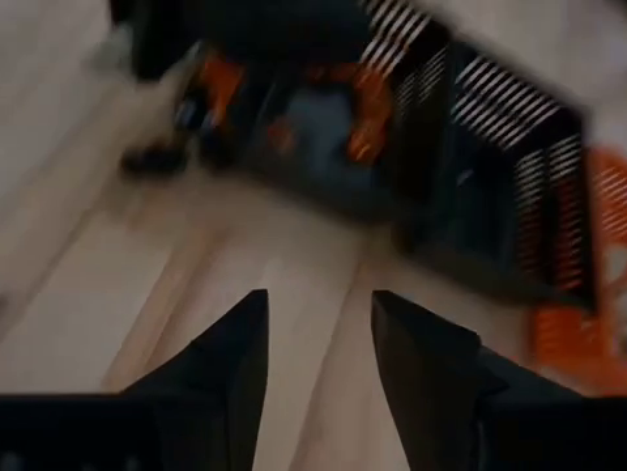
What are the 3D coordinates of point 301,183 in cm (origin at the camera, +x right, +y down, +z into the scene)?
(-0.7, -2.7, 21.9)

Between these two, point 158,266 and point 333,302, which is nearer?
point 158,266

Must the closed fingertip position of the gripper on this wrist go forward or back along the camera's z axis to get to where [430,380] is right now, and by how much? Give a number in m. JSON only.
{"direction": "back", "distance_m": 0.034}

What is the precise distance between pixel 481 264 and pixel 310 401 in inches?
4.40

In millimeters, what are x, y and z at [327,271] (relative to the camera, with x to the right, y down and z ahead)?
(7, 20, 239)

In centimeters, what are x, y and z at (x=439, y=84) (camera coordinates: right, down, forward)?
(7.7, -9.3, 26.4)

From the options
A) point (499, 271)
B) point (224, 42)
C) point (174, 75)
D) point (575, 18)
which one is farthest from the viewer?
point (575, 18)

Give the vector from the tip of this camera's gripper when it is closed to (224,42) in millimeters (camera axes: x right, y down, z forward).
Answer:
(-29, -72, 3)

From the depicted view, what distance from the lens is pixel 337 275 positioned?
9.50 inches

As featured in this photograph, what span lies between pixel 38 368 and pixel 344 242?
6.45 inches

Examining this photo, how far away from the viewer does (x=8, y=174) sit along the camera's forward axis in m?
0.191

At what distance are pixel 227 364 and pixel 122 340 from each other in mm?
143

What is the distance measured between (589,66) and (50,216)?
50.8 centimetres

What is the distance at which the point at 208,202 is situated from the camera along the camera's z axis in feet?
0.743

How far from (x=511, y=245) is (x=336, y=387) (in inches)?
6.53

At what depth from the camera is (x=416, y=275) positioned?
0.262 metres

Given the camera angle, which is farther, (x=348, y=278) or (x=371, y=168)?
(x=371, y=168)

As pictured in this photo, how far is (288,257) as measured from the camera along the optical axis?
233mm

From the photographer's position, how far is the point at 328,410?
0.693 ft

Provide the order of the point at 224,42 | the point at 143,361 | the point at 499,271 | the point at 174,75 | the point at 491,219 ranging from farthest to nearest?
the point at 491,219
the point at 174,75
the point at 499,271
the point at 143,361
the point at 224,42

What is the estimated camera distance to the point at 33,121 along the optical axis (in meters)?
0.205

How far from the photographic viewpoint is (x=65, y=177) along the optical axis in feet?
0.660

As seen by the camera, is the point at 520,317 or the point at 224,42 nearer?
the point at 224,42

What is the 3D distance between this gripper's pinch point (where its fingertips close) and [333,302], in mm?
125

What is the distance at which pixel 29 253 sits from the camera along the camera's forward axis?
0.600ft

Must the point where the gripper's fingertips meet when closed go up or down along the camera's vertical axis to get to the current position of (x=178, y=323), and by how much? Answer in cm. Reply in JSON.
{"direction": "down", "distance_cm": 2.2}

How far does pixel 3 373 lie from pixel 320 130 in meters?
0.211
